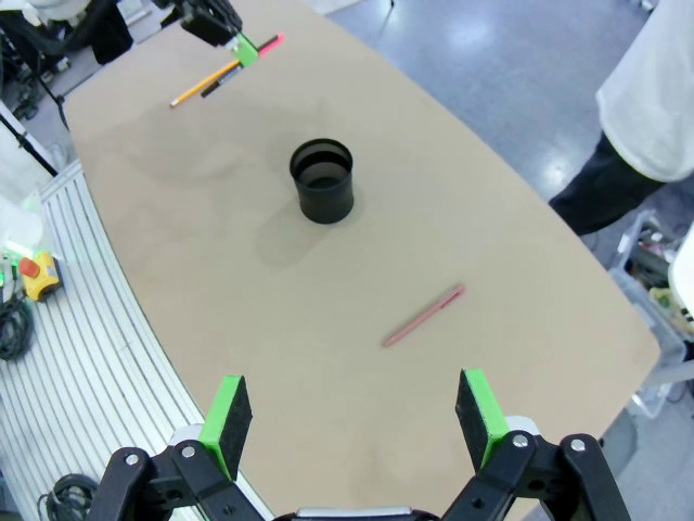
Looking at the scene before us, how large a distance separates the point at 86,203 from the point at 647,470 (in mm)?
2266

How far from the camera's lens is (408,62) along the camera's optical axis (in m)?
1.948

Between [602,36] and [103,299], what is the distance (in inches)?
129.33

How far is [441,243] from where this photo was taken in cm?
56.2

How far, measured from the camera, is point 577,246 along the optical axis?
0.554m

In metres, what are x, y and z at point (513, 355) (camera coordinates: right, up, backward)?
(0.230, -0.116, -0.505)

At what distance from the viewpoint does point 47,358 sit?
0.652m

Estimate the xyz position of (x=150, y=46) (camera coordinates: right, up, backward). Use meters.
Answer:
(-0.468, 0.535, -0.750)

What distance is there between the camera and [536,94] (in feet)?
6.109

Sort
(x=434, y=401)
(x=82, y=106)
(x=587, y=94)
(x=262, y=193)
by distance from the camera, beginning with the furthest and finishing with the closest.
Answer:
(x=587, y=94)
(x=82, y=106)
(x=262, y=193)
(x=434, y=401)

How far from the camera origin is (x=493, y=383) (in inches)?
19.45

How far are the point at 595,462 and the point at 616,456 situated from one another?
178.1cm

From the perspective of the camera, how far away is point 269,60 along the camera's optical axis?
2.304 feet

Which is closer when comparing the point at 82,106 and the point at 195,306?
the point at 195,306

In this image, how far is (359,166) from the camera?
61.0 cm

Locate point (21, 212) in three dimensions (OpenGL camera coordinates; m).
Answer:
(-0.741, 0.135, -0.672)

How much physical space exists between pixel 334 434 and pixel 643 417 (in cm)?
163.2

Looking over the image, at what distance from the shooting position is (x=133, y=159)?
0.637 m

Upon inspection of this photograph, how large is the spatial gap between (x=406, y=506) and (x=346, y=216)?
0.415m

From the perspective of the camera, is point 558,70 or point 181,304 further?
point 558,70

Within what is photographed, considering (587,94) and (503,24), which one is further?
(503,24)

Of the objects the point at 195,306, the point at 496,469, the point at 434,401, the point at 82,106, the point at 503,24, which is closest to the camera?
the point at 496,469

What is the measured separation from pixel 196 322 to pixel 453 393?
0.369m
